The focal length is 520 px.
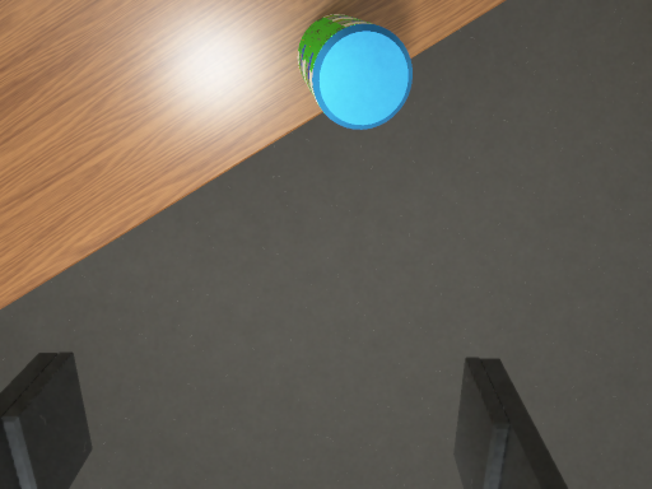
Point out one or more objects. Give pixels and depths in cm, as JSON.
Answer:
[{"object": "can", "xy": [354, 70], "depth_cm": 32.7}]

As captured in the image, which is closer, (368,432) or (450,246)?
(450,246)

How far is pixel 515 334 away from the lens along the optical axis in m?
1.48

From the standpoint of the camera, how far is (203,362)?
1.38 m

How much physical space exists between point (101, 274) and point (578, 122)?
1.18 m

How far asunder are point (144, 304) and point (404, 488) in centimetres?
106.5

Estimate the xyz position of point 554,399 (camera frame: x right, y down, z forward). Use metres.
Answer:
(0.718, 0.486, 1.618)

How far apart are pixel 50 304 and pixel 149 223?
32.9 centimetres

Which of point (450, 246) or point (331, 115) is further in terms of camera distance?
point (450, 246)

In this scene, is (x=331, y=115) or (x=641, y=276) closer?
(x=331, y=115)

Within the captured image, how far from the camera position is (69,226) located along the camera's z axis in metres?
0.47

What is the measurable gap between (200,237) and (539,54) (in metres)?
0.86

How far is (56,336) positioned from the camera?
4.210 ft

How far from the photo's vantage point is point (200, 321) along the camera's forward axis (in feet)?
4.33

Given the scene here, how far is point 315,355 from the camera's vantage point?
1.42m

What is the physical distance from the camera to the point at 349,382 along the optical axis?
58.13 inches

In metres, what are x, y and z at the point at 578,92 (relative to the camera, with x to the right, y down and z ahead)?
(0.577, -0.347, 1.177)

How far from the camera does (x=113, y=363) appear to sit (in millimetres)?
1341
